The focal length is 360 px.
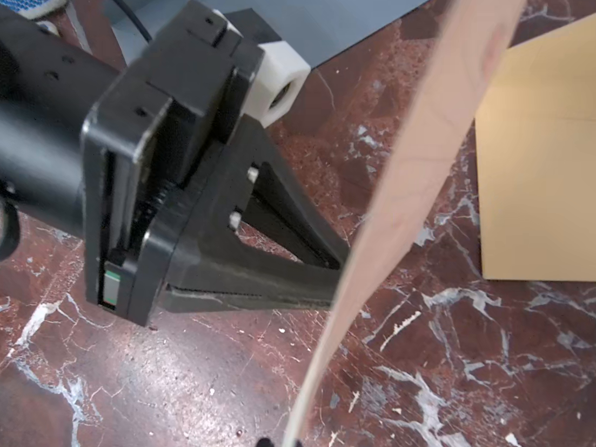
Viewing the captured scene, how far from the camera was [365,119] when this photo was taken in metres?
0.247

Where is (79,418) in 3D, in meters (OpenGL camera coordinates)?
(-0.150, -0.125, -0.234)

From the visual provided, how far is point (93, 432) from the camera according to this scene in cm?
23.1

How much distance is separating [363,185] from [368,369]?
10.7cm

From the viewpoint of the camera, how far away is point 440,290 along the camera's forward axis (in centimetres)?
22.3

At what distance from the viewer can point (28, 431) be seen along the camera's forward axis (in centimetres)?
23.7

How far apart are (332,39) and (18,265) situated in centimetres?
27.6

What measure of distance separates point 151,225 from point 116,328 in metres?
0.177

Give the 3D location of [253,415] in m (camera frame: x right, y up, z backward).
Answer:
(-0.029, -0.113, -0.222)

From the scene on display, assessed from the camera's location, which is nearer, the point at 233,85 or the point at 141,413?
the point at 233,85

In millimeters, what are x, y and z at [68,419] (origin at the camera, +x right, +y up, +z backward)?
(-159, -126, -235)

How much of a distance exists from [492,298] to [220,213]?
177 millimetres

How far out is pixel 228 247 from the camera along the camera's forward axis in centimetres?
11.3

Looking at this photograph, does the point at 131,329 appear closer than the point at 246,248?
No

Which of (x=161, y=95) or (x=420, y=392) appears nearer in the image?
(x=161, y=95)

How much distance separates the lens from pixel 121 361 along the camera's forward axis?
0.238 meters

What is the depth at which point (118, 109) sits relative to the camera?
84 millimetres

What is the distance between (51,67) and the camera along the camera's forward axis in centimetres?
11.0

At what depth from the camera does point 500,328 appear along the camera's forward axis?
0.215m

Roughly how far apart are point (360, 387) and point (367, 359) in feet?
0.053

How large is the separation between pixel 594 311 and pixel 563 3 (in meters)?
0.176

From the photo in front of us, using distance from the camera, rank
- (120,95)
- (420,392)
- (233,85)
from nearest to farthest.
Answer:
(120,95), (233,85), (420,392)

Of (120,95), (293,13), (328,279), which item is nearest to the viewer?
(120,95)
